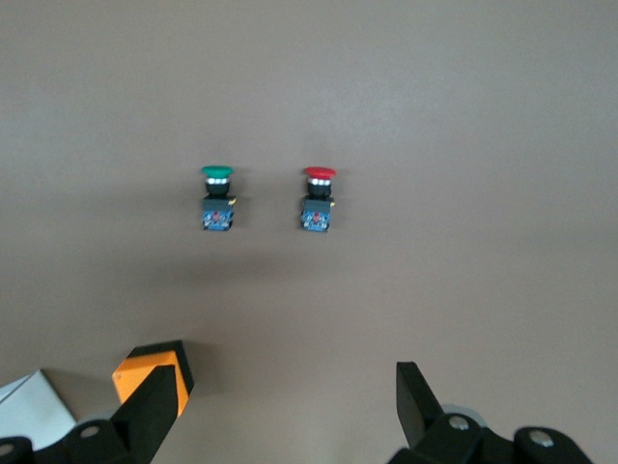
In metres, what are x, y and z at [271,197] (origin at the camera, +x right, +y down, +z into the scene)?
(-0.051, -0.047, 0.489)

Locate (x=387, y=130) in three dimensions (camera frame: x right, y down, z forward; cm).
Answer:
(9.6, -13.0, 47.0)

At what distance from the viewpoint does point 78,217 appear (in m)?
0.489

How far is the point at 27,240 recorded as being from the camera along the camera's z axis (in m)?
0.495

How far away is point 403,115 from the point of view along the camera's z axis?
0.466 m

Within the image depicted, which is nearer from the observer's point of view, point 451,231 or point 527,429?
point 527,429

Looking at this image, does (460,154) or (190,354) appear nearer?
(460,154)

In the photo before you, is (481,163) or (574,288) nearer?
(481,163)

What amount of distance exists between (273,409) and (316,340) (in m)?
0.132

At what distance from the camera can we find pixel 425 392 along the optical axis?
12.1cm

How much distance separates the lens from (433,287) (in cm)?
52.2

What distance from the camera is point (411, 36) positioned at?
44.3 cm

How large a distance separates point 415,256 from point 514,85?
0.246 meters

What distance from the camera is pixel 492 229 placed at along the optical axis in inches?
19.81

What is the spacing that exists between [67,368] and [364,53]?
1.961 ft

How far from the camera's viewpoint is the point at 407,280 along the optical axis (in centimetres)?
51.9

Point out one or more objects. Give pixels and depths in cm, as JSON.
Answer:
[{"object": "red button", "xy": [320, 197], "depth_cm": 47.1}, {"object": "green button", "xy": [217, 197], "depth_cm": 46.7}]

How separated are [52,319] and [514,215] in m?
0.655
